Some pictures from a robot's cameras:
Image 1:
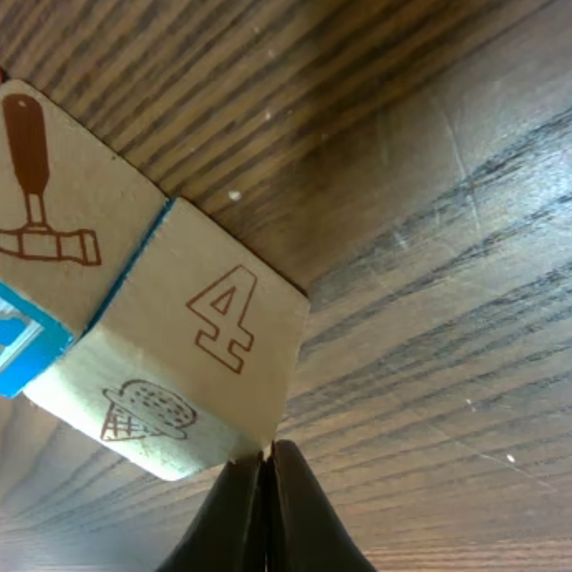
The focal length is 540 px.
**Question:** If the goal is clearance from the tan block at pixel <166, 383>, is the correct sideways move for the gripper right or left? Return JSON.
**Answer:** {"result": "right"}

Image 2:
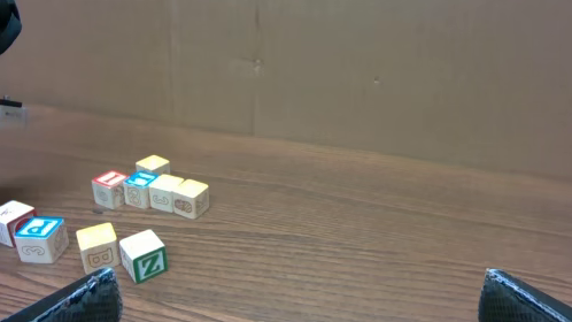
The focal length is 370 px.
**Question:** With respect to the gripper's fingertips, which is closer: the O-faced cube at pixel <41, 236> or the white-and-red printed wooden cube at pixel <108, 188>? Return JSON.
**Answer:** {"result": "O-faced cube"}

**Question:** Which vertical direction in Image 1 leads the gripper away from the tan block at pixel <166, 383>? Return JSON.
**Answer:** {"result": "down"}

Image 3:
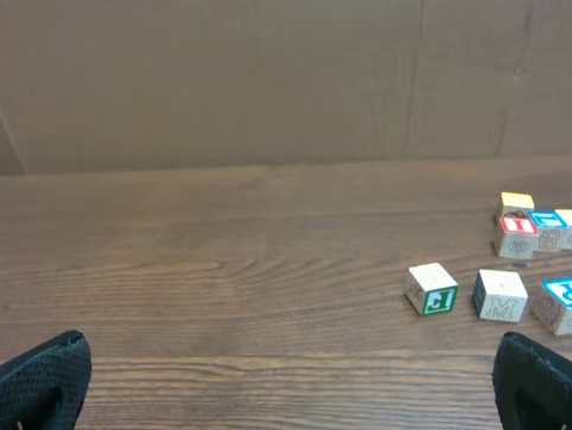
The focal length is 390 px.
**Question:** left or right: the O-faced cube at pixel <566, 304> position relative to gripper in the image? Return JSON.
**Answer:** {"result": "right"}

